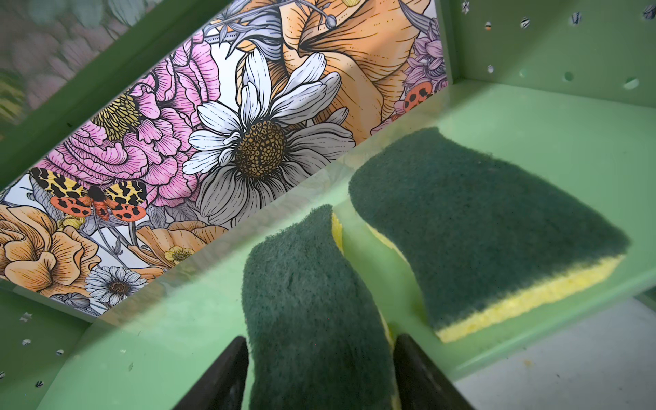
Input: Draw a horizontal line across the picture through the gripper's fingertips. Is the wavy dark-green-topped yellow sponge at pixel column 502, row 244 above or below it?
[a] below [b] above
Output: b
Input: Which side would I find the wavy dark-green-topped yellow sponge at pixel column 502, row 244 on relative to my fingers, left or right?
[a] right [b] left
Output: a
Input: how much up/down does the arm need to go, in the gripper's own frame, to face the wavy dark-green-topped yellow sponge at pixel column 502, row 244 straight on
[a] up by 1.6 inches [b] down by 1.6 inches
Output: a
